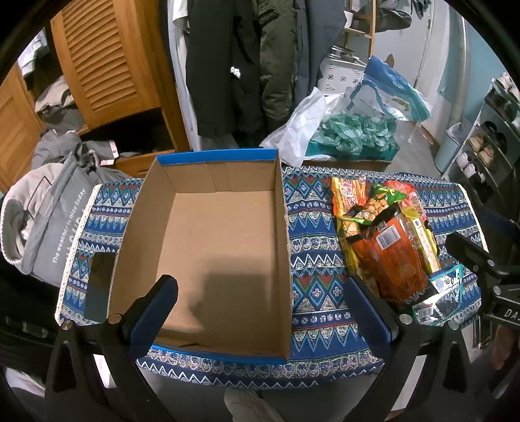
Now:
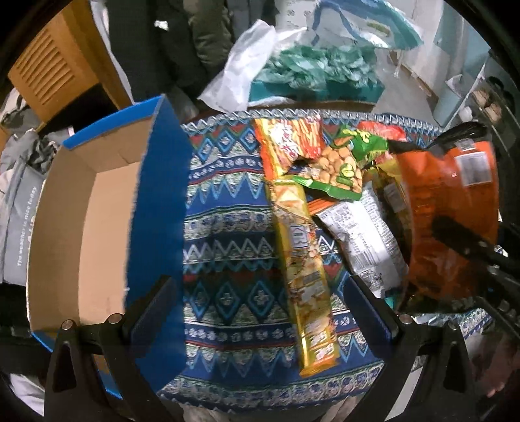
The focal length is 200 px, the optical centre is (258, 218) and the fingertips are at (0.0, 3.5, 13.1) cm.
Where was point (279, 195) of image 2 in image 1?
[348, 227]
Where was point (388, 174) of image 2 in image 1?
[406, 216]
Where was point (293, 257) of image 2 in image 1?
[359, 264]
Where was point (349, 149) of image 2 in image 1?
[386, 200]
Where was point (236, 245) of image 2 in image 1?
[321, 258]
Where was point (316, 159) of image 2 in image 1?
[365, 206]
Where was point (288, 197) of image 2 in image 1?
[352, 229]
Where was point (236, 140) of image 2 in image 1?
[311, 188]
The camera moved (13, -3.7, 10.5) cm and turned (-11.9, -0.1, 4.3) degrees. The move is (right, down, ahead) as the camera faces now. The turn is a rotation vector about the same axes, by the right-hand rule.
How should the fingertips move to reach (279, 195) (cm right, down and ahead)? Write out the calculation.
Same point in image 1: (348, 227)
Lens distortion: too large to triangulate
Depth: about 20.9 cm
Right of the camera = (x - centre x) * depth / focal length = (279 - 258) * 20.9 / 200 = 2.2 cm
Down from the camera = (y - centre y) * depth / focal length = (195 - 218) * 20.9 / 200 = -2.4 cm
From the fingertips = (right, down, depth) - fingertips = (2.2, -2.4, 20.9) - (0.0, 3.5, 13.1) = (2.2, -5.9, 7.8) cm
If I closed now, would that point be between the fingertips? no
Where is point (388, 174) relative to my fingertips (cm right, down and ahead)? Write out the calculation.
Same point in image 1: (406, 216)
Lens distortion: too large to triangulate
Depth: about 19.1 cm
Right of the camera: about 14.9 cm
Down from the camera: about -5.1 cm
From the fingertips = (right, down, depth) - fingertips = (14.9, -5.1, 19.1) - (0.0, 3.5, 13.1) = (14.9, -8.6, 6.0) cm
If I closed now, would that point be between the fingertips? no
